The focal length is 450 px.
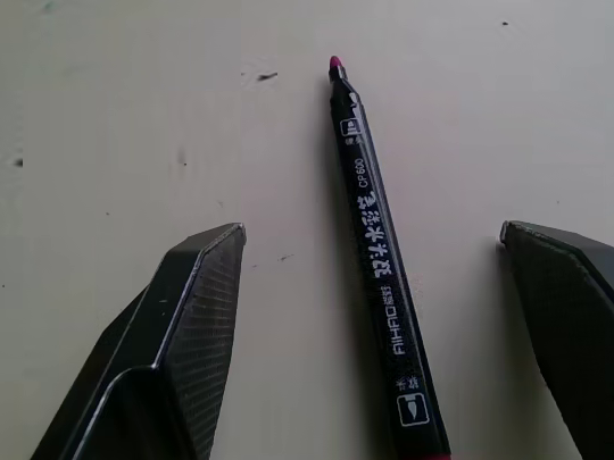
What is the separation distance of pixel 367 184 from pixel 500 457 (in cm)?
6.1

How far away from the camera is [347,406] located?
0.091 m

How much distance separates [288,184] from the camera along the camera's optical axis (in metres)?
0.115

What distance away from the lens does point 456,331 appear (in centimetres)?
9.6

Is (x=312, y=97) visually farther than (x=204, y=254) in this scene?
Yes

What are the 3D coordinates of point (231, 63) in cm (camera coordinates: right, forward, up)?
(-2.3, 13.3, 5.0)

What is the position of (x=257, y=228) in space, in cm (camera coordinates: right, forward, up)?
(-1.2, 11.0, 0.0)

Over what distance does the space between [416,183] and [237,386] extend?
0.064m

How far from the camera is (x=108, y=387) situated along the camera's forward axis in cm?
5.6

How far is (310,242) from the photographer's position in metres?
0.108

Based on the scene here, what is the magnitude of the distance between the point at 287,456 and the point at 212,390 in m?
0.024

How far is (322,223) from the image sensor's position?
110 millimetres

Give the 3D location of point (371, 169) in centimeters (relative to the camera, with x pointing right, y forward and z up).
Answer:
(1.5, 10.4, 1.4)

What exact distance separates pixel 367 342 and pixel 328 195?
37mm

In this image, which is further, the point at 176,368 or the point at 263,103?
the point at 263,103

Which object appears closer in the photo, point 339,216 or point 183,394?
point 183,394

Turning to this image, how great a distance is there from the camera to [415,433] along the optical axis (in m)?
0.082

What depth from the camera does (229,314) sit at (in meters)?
0.084

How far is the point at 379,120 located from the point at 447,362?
0.064m

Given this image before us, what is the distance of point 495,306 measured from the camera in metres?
0.098

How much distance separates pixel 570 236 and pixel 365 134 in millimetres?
50

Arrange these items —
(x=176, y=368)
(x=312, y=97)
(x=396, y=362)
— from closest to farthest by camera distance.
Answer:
(x=176, y=368) < (x=396, y=362) < (x=312, y=97)

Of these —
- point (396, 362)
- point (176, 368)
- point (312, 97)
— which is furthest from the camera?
point (312, 97)
